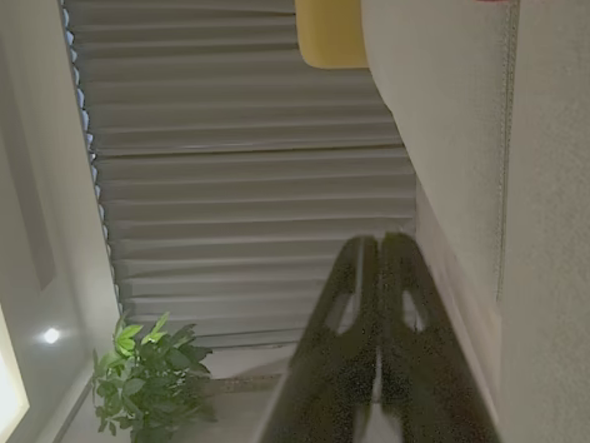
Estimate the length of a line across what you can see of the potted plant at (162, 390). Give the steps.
True size ≈ 59.3 cm
Edges: (95, 401), (205, 384)
Apparent size = sqrt((205 - 95)^2 + (401 - 384)^2) = 111 px
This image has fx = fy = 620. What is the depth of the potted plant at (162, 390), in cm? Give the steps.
Distance from the camera = focal length * true size / apparent size = 620 * 59.3 / 111 = 331.2 cm
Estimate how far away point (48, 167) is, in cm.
377.4
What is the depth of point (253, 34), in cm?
363.5
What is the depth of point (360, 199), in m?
4.026
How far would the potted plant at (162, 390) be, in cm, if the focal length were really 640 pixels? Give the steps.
Distance from the camera = focal length * true size / apparent size = 640 * 59.3 / 111 = 341.9 cm
